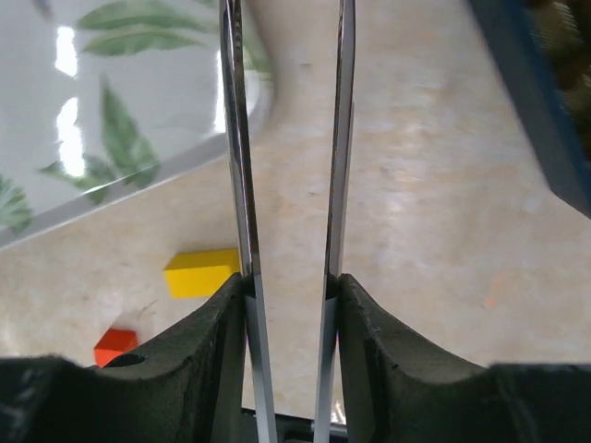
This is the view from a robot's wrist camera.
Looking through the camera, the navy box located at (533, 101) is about 21.0 centimetres away.
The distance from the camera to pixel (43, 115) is 26.8 centimetres.
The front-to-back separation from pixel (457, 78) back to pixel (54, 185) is 4.7 centimetres.
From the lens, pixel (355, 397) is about 9.9 centimetres away.
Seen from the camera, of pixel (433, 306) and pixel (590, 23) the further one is pixel (433, 306).
